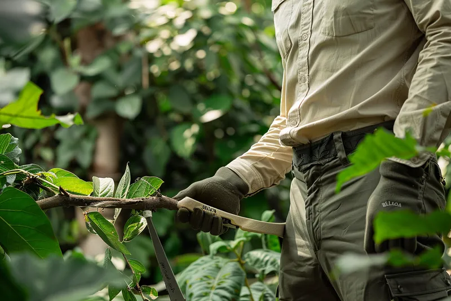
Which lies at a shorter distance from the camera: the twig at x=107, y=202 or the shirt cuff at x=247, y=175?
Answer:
Pretty sure it's the twig.
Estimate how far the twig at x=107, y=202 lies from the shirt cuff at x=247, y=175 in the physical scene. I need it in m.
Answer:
The distance is about 0.401 m.
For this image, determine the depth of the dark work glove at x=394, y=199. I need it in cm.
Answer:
Around 122.9 cm.
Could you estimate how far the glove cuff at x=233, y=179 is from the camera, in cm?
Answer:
Somewhere near 155.9 cm.
